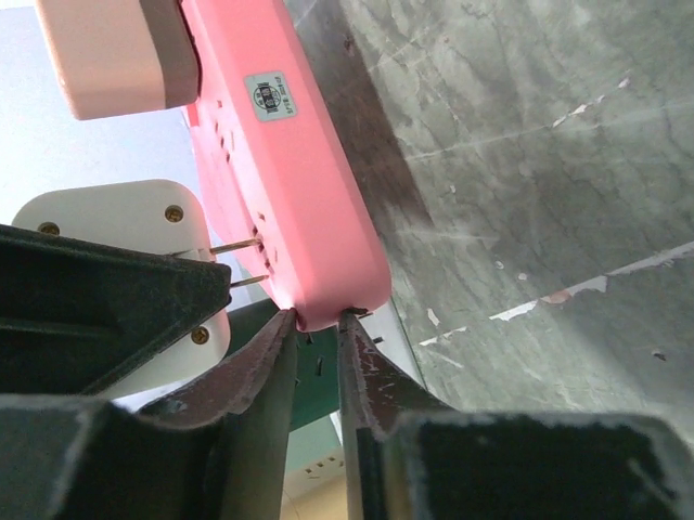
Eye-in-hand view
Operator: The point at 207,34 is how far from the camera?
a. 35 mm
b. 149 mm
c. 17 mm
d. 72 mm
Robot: b
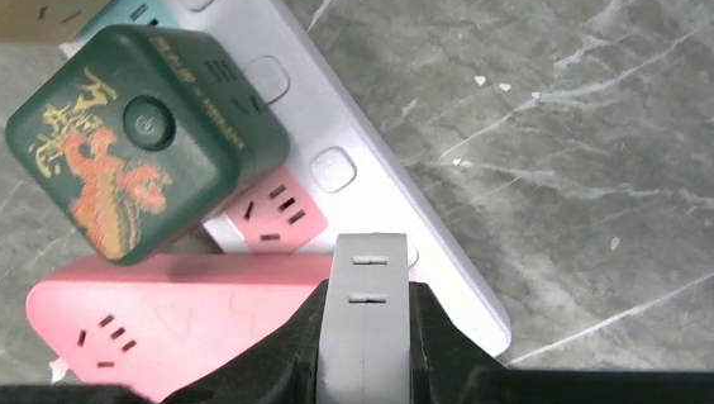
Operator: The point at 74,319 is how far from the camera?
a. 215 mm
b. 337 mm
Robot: a
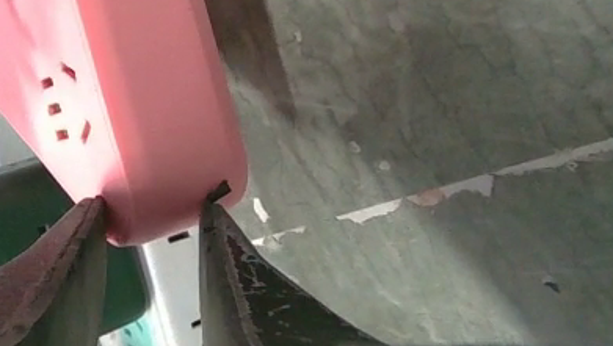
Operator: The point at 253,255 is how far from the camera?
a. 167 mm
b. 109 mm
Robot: b
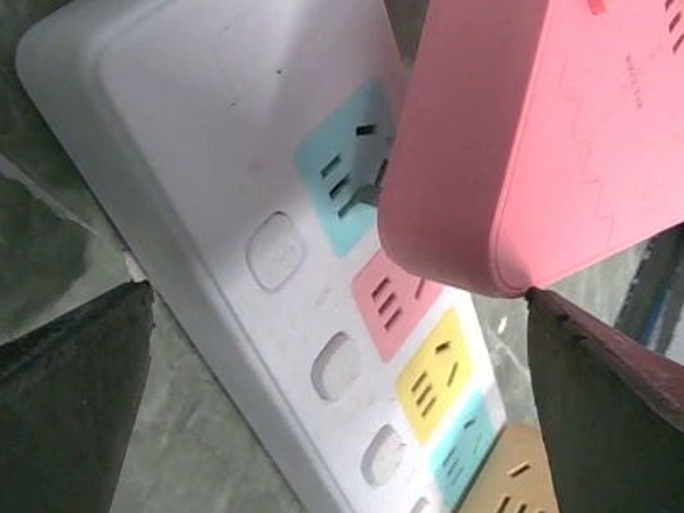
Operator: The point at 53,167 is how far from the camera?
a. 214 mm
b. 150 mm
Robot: b
